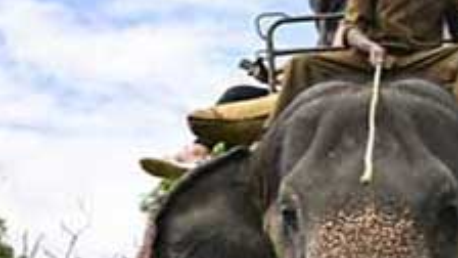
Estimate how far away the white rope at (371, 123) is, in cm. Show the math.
Edge pixels: (380, 61), (365, 184)
Real span ~ 31.2 cm
Span in the image = sqrt((380 - 365)**2 + (184 - 61)**2) = 124 px
Focal length ~ 2210 px
Depth = focal length * real span / span in the image = 2210 * 31.2 / 124 = 556.1 cm
